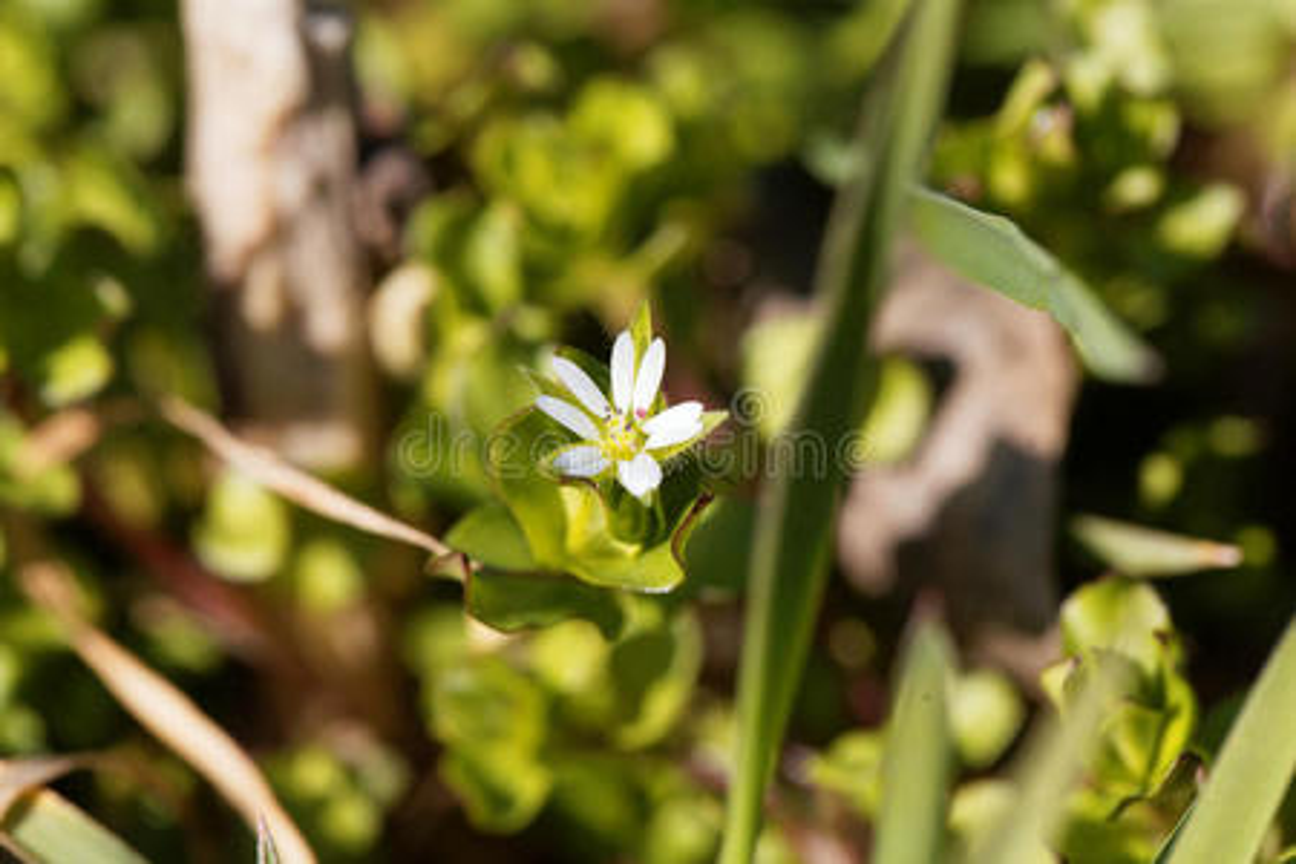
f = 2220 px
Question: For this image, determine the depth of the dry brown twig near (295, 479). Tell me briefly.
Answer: The camera is separated from the dry brown twig near (295, 479) by 4.3 inches.

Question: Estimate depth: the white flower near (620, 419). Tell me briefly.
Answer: From where the picture was taken, the white flower near (620, 419) is about 3.8 inches away.

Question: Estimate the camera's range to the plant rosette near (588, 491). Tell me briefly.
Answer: The plant rosette near (588, 491) is at a depth of 3.8 inches.

